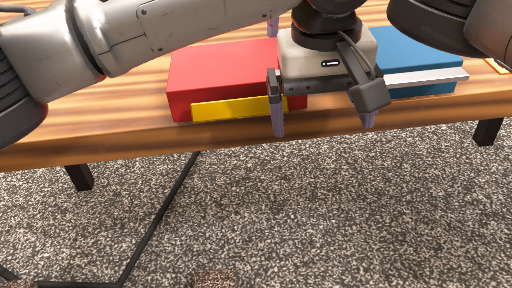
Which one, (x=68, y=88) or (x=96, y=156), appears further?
(x=96, y=156)

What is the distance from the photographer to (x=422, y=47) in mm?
524

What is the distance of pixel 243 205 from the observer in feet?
4.917

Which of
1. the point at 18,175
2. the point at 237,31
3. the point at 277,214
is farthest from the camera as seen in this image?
the point at 18,175

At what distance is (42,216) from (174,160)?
21.95 inches

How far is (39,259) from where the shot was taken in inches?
54.19

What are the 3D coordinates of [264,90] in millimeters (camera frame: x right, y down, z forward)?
(11, -68, 496)

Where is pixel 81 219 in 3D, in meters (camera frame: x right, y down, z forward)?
(-0.674, 0.292, 1.502)

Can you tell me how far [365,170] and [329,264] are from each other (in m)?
0.473

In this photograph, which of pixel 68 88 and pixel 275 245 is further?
pixel 275 245

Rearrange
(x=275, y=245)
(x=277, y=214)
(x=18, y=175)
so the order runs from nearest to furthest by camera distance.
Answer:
1. (x=275, y=245)
2. (x=277, y=214)
3. (x=18, y=175)

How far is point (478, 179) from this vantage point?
1516 mm

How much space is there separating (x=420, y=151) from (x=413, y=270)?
589 millimetres

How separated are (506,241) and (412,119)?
1.045 metres

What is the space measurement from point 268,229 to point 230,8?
1.161 metres

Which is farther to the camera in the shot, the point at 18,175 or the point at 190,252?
the point at 18,175

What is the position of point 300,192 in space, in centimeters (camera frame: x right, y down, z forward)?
(17.5, 19.1, 152.9)

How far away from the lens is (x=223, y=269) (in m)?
1.229

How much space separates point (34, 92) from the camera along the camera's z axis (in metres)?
0.311

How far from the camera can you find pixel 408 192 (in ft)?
4.892

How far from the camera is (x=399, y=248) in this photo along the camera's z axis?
4.298 feet

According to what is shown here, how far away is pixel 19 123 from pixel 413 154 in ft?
5.218

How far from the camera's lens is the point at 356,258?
1293 mm
